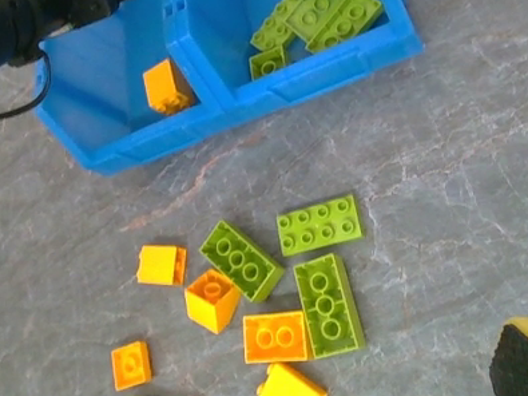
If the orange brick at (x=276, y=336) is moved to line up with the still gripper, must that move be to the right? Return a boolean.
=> false
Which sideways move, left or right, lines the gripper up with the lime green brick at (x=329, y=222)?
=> right
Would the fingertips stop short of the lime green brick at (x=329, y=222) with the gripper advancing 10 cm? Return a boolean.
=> true
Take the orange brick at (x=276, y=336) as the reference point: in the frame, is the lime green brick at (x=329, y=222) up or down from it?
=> up
